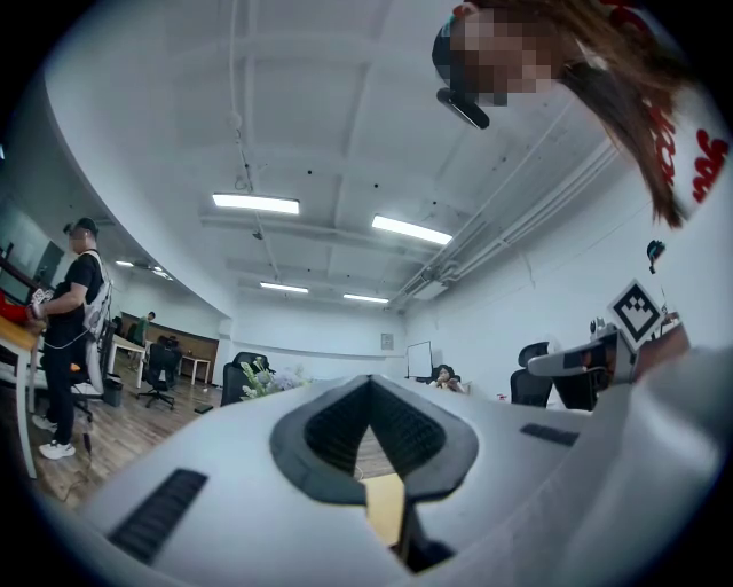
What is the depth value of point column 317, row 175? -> roughly 7.3 ft
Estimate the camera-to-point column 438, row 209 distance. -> roughly 9.0 ft
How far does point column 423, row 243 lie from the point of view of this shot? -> roughly 11.0 ft
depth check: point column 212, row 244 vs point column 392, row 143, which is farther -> point column 212, row 244
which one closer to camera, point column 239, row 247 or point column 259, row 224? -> point column 259, row 224
